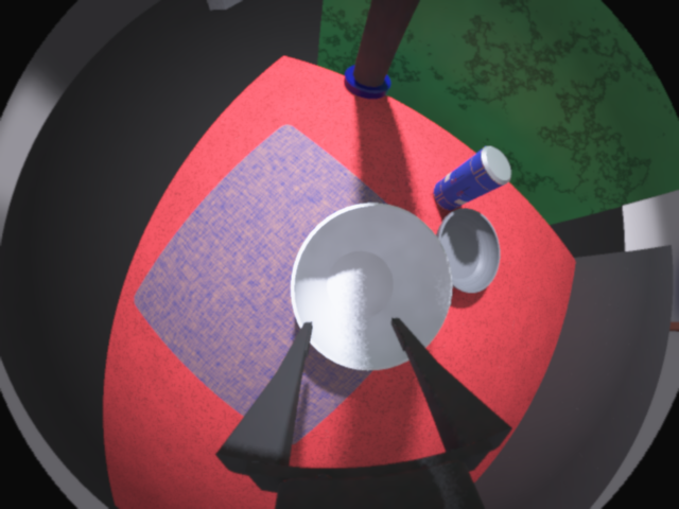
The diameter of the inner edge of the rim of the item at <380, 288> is 16.9 cm.
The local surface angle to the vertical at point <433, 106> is 0°.
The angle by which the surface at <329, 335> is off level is 67°.
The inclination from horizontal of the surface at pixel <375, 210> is 82°.
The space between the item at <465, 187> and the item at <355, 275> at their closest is 9.4 cm.
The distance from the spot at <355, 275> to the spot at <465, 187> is 19.3 cm.
